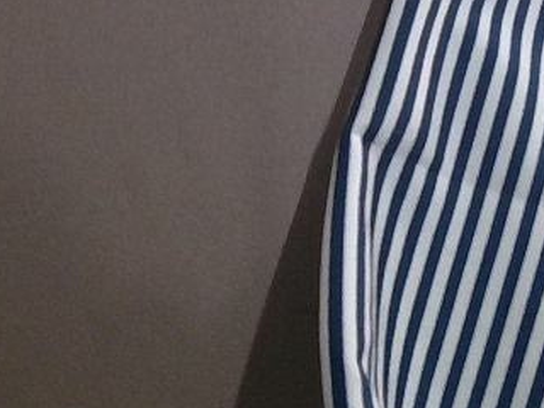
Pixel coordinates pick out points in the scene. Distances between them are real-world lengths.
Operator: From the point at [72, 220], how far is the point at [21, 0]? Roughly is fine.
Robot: 5 centimetres
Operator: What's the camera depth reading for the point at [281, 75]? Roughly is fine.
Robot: 19 centimetres
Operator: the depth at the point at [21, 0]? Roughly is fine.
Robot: 18 centimetres
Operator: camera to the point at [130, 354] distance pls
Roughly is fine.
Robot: 17 centimetres
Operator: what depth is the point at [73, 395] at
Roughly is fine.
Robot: 17 centimetres
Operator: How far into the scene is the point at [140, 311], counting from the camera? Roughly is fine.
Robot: 17 centimetres
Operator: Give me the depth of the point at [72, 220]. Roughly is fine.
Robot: 17 centimetres
